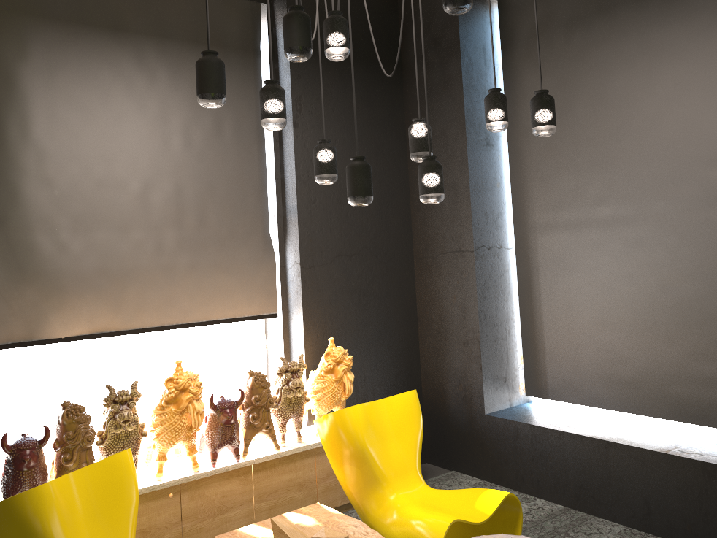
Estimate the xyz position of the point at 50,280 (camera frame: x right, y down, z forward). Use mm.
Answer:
(-1847, 68, 3896)

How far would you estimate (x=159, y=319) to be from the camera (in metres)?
4.33

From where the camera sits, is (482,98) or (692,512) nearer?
(692,512)

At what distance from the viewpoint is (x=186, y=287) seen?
14.6 ft

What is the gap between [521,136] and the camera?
494cm

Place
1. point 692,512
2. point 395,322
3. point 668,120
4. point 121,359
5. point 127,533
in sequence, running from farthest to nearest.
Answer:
point 395,322, point 121,359, point 668,120, point 692,512, point 127,533

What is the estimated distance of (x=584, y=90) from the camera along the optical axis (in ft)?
14.7

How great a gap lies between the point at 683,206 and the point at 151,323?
3474 millimetres

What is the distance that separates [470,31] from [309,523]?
11.9 feet

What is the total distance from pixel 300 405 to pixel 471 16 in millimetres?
3171

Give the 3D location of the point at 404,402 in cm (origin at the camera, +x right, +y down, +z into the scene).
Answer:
(28, 79, 392)

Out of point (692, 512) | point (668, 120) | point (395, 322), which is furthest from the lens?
point (395, 322)

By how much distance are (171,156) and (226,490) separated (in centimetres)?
218

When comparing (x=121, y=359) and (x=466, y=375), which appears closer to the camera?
(x=121, y=359)

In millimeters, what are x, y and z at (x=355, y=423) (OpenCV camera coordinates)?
(-18, 850, 3638)

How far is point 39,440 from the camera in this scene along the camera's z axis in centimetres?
330

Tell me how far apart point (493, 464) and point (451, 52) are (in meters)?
3.11

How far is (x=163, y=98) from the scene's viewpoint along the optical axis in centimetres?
435

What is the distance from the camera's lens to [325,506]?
3793 millimetres

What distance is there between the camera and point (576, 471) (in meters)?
4.26

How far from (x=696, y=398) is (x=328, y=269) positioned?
2.58m

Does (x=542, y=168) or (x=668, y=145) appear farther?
(x=542, y=168)

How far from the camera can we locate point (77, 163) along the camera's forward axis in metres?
4.02
